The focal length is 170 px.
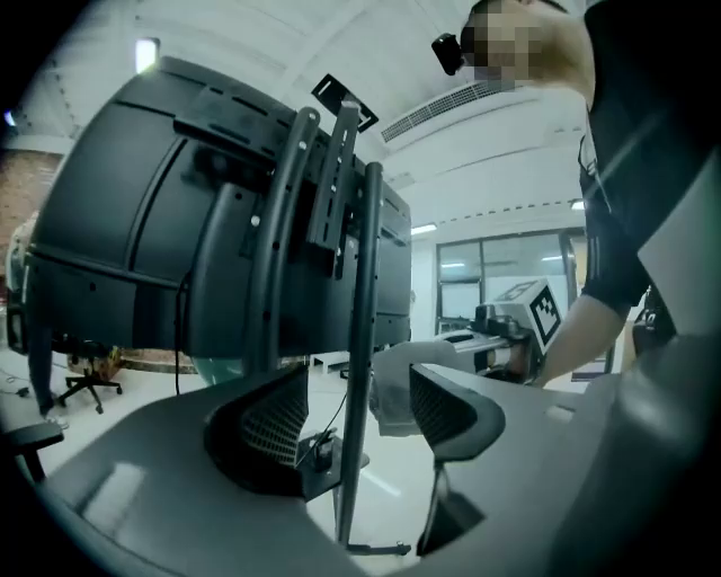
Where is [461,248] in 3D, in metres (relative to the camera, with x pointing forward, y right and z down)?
(3.417, 2.256, -0.814)

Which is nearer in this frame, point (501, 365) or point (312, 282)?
point (501, 365)

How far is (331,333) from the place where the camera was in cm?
39.6

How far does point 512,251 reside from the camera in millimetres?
2691

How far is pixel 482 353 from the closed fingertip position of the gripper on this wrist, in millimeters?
115

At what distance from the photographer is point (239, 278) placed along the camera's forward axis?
260 mm

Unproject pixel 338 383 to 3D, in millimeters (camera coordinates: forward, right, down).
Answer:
(2232, -303, 1417)

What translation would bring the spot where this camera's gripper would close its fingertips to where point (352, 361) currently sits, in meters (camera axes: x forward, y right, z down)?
(0.231, -0.024, 0.107)

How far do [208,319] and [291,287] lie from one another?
0.526ft

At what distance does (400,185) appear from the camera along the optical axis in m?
2.10

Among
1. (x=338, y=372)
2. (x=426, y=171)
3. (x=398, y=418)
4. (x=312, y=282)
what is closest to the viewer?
(x=398, y=418)

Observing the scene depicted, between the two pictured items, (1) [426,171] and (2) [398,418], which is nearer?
(2) [398,418]

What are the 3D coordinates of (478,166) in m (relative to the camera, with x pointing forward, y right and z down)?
(1.438, 1.317, -1.323)

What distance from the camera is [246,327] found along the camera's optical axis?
19.3 cm

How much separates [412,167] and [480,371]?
6.725 feet

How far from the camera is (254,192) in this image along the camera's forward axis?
0.899 ft

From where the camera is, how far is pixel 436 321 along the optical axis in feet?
11.25

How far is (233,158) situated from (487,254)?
4037 mm

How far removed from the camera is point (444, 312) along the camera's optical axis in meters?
3.50

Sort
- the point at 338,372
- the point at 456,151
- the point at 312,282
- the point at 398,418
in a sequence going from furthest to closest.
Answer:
1. the point at 338,372
2. the point at 456,151
3. the point at 312,282
4. the point at 398,418

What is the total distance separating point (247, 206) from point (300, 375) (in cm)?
32.4

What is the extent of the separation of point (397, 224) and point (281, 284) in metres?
0.63

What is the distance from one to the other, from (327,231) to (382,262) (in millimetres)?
317

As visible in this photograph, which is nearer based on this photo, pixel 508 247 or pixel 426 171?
pixel 426 171

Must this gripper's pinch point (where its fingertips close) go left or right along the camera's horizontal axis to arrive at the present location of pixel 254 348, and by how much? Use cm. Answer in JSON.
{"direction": "left", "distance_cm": 14.3}

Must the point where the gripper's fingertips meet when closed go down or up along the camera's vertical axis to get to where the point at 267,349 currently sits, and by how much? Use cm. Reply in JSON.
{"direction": "down", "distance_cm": 3.2}

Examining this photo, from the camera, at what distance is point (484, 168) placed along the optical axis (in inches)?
56.91
